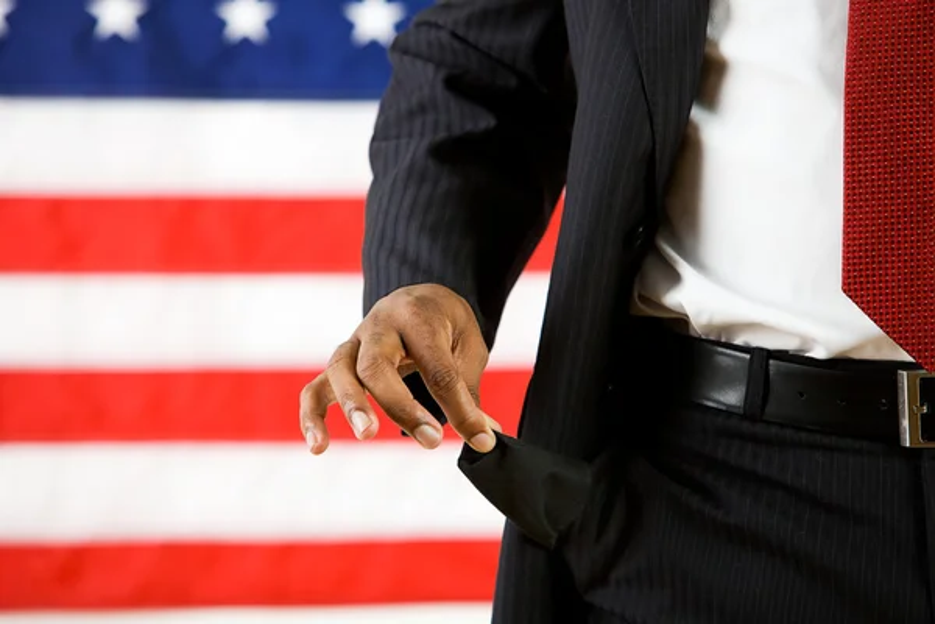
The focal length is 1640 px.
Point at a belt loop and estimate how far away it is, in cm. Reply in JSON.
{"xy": [756, 382], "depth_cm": 104.6}
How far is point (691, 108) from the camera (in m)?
1.07
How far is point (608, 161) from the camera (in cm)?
108.3
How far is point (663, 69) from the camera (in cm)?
106.2
